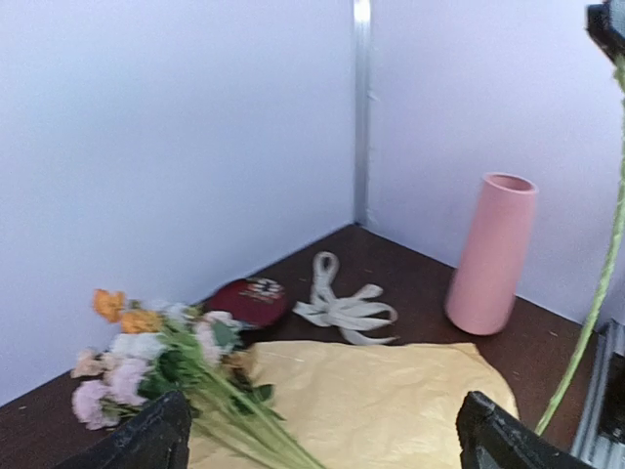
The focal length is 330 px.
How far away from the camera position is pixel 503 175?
1.533ft

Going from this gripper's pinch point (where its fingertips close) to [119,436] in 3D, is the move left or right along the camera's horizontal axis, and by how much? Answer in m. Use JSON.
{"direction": "left", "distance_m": 0.051}

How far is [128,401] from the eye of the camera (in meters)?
0.377

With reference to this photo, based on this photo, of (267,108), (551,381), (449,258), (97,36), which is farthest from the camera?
(449,258)

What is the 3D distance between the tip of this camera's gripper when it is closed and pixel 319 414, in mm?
373

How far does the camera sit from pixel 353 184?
896 mm

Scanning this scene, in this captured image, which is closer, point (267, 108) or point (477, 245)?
point (477, 245)

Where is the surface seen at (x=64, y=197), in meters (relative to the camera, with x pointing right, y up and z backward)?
(-0.402, 0.073, -0.404)

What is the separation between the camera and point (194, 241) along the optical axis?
0.609 m

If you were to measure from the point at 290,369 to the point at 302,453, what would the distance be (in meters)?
0.139

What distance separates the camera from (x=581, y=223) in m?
0.517

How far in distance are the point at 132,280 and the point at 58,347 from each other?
0.653 ft

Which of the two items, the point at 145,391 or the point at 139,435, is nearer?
the point at 139,435

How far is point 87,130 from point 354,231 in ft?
2.213

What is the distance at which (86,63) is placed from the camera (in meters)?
0.355

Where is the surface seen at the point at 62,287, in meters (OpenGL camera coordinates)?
(-0.438, -0.074, -0.436)

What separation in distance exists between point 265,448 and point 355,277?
0.415 meters

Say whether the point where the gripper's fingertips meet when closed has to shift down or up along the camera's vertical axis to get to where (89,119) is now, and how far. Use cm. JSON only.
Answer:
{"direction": "up", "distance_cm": 24.4}

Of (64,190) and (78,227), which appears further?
(78,227)

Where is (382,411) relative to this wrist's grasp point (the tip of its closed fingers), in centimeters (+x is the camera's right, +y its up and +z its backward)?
(8.4, -18.1, -32.1)

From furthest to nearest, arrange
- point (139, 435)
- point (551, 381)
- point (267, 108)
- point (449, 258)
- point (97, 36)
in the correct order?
point (449, 258), point (267, 108), point (551, 381), point (97, 36), point (139, 435)

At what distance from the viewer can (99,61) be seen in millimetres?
368

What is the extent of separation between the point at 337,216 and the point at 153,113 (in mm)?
552

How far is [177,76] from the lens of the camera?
47.1cm

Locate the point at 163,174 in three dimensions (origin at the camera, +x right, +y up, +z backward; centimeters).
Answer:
(-27.5, 12.2, -52.0)

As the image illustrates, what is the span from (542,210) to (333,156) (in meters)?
0.510

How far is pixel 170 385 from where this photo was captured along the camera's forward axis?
0.421 m
